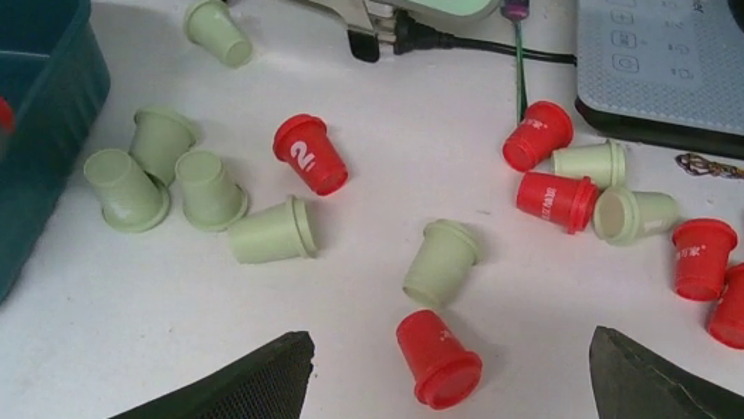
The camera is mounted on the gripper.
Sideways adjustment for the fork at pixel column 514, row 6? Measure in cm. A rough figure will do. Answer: right by 6
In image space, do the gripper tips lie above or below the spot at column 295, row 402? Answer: above
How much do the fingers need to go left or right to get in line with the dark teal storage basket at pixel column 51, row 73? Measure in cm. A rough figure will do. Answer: left by 21
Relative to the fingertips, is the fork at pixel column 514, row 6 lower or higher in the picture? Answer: higher
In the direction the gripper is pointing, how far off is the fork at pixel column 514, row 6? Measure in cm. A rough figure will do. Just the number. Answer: 38
